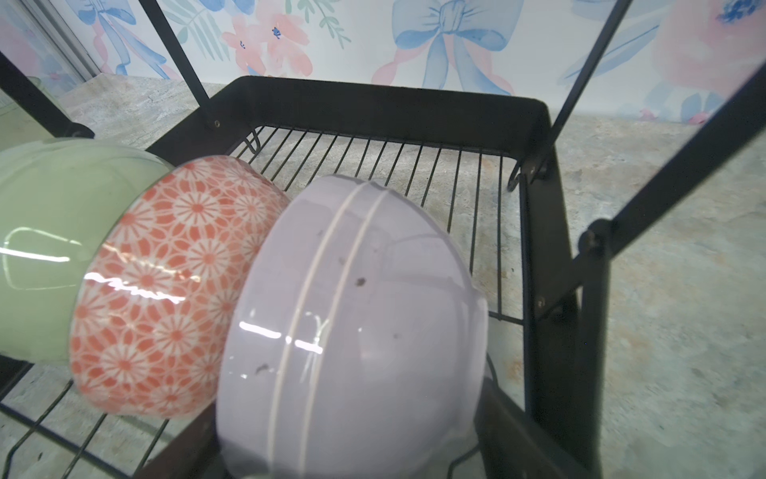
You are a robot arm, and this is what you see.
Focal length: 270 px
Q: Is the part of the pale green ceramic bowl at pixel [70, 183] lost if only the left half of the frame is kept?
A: no
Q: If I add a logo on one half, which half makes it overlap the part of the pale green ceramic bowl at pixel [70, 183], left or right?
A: left
